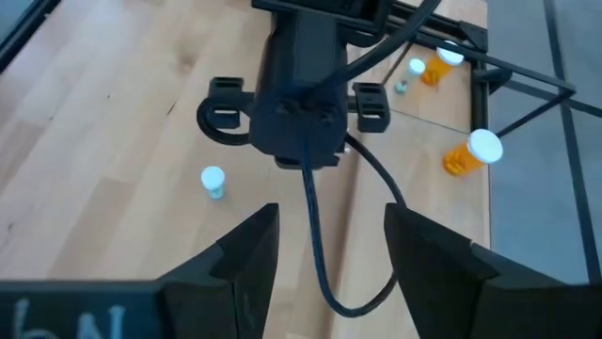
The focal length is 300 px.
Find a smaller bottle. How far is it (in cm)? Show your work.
Location: (417, 66)
Edges: (400, 93), (420, 60)
Size in the image = sqrt((420 - 400)^2 + (93 - 60)^2) = 39 px
True size ≈ 6.8 cm
Depth = focal length * true size / size in the image = 300 * 6.8 / 39 = 52.3 cm
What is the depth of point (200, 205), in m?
0.402
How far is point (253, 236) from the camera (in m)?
0.078
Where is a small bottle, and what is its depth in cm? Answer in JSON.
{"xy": [477, 153], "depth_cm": 38.6}
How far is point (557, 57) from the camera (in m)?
1.993
